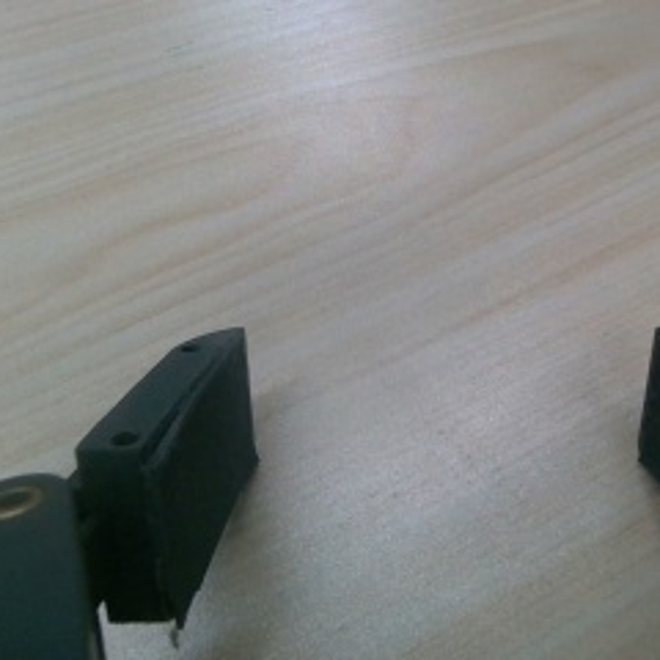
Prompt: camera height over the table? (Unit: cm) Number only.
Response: 10.4

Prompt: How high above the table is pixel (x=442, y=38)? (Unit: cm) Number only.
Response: 0.0

